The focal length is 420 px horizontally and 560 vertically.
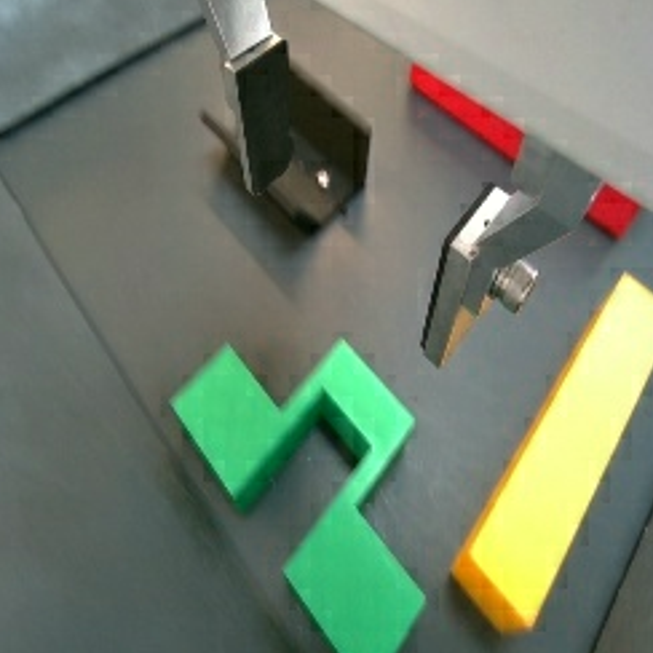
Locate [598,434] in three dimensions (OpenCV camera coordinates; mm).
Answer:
(160, 48, 244)

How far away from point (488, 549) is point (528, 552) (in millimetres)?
21

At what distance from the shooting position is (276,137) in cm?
17.9

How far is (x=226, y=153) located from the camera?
0.388 meters

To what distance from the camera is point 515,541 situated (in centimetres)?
21.8

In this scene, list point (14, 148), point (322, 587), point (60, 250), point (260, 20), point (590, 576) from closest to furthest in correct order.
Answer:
point (260, 20) < point (322, 587) < point (590, 576) < point (60, 250) < point (14, 148)

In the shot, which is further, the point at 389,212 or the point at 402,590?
the point at 389,212

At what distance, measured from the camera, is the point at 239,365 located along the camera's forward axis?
0.861 ft

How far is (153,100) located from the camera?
0.419m

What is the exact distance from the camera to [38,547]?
0.213 metres

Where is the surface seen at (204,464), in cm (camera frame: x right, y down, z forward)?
(-7.8, 6.7, 26.7)

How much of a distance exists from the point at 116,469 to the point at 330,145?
257mm

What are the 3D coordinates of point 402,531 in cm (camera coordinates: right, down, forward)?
(4.7, 9.4, 25.4)

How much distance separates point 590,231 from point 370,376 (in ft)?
0.786

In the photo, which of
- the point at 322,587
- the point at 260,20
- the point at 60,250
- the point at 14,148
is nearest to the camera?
the point at 260,20

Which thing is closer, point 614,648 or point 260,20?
point 260,20

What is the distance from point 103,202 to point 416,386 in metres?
0.288

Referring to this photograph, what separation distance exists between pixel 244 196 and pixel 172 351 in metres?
0.125

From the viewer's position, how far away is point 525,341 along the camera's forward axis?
31.3 cm

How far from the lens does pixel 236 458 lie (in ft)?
0.779

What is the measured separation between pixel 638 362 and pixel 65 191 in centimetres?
45.3

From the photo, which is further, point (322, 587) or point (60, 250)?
point (60, 250)

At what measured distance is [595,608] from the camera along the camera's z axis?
0.239m
